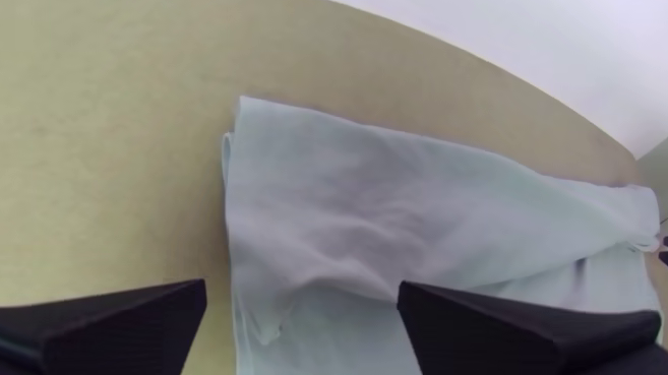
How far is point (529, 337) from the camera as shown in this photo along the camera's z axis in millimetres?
52

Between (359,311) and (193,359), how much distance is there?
88 millimetres

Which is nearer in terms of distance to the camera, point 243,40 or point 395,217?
point 395,217

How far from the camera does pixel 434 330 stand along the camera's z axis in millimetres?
86

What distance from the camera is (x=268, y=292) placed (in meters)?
0.160

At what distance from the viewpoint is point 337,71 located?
0.841ft

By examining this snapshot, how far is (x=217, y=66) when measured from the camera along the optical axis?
213mm

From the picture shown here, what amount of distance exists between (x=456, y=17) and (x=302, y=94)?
243mm

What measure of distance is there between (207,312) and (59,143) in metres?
0.122

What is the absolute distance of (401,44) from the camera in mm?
317

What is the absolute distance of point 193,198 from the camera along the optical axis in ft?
0.551

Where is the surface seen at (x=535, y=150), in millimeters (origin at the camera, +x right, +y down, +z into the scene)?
(224, -42, 343)

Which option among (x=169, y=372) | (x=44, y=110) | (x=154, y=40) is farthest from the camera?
(x=154, y=40)

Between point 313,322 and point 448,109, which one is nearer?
point 313,322

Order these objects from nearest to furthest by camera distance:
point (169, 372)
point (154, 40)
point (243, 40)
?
point (169, 372)
point (154, 40)
point (243, 40)

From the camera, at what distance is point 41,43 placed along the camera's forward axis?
0.536ft

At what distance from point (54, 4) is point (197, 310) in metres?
0.267

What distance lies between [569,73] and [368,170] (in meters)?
0.463

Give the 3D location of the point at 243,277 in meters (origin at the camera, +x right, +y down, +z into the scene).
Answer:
(-0.042, 0.043, 0.159)

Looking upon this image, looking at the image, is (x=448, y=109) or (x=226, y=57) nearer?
(x=226, y=57)

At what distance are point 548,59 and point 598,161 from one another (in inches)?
7.29

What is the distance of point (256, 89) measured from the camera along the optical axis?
0.217 m

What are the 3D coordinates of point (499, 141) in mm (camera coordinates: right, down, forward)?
(161, -45, 313)
